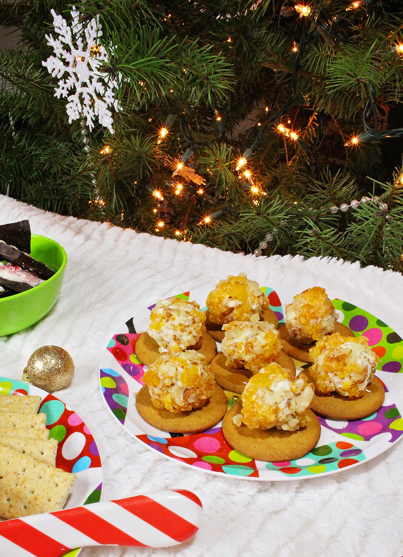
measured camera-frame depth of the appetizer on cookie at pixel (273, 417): 404 mm.
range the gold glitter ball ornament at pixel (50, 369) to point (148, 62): 230 mm.
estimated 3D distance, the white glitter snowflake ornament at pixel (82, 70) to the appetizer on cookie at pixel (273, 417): 341 mm.
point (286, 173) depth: 691 mm.
